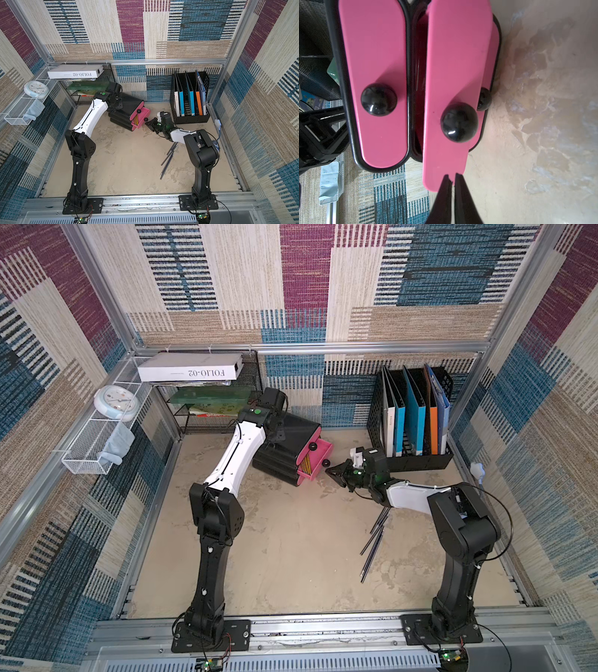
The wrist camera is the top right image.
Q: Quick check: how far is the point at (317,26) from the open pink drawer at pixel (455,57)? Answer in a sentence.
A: The open pink drawer at pixel (455,57) lies at a distance from the point at (317,26) of about 49.5 centimetres.
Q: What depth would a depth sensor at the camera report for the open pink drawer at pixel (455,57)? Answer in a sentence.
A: The open pink drawer at pixel (455,57) is at a depth of 9.8 centimetres.
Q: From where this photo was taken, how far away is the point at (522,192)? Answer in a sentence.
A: In this image, the depth of the point at (522,192) is roughly 15.8 centimetres.
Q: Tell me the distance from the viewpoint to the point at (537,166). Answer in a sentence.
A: The camera sees the point at (537,166) at a depth of 13.8 centimetres.
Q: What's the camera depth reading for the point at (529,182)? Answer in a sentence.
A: The camera is separated from the point at (529,182) by 14.8 centimetres.
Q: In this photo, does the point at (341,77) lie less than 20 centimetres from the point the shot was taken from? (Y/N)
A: Y
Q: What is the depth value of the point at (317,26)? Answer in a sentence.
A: The scene depth at the point at (317,26) is 36.3 centimetres.
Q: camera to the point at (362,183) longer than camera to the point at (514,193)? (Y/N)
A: Y
